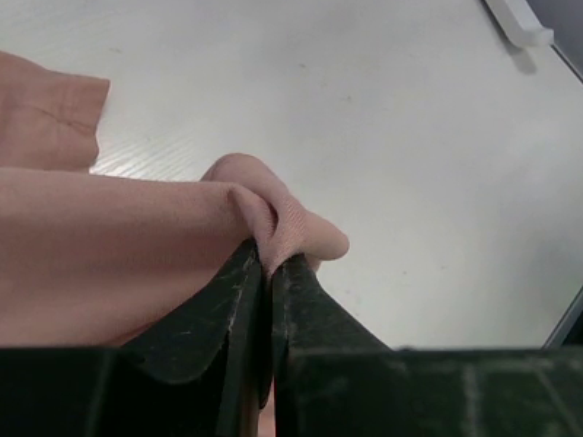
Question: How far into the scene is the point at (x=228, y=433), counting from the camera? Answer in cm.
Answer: 7.2 cm

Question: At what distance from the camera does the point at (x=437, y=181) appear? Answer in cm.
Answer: 45.5 cm

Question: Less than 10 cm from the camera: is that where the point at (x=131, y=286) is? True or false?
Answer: false

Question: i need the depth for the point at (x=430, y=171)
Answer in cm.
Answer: 45.6 cm

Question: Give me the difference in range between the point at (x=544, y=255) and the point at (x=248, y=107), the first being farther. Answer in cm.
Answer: 7.3 cm

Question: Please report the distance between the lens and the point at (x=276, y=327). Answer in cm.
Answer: 9.1 cm

